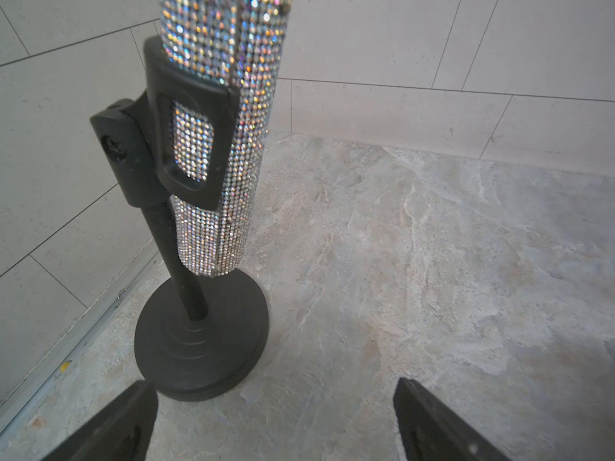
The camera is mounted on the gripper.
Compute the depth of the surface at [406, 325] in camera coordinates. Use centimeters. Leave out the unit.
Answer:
22.3
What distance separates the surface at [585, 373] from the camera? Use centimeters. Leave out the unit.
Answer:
20.5
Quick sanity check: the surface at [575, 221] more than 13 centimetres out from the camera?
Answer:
Yes.
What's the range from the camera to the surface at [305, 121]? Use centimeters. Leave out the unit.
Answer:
46.9
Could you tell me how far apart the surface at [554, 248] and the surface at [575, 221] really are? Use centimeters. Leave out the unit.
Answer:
5.7
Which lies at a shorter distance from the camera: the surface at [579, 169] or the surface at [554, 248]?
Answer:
surface at [554, 248]
